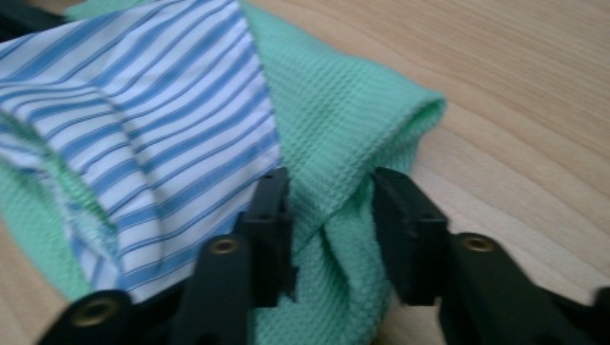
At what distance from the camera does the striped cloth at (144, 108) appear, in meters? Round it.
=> I'd estimate 0.10 m.
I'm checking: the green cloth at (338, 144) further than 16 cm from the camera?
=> no
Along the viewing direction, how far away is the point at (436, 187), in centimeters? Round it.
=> Around 11 cm.
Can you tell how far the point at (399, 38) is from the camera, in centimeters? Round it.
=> Roughly 14 cm from the viewpoint.
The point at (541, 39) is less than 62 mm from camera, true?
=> no
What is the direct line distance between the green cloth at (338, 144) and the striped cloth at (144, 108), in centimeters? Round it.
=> Roughly 7 cm in a straight line.
